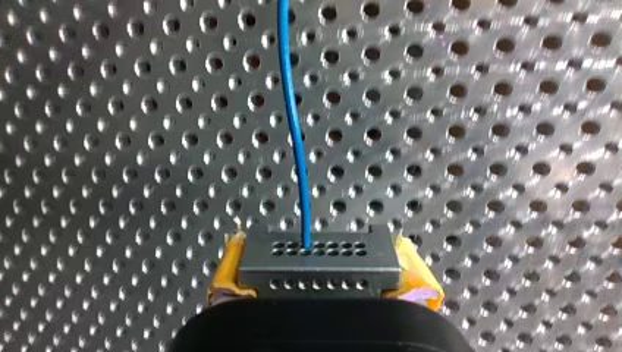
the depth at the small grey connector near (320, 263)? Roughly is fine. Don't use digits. eleven centimetres
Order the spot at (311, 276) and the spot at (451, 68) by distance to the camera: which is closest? the spot at (311, 276)
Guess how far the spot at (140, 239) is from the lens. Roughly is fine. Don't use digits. twenty-seven centimetres
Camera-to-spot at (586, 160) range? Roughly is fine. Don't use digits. twenty-one centimetres
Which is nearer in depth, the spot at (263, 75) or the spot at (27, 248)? the spot at (263, 75)
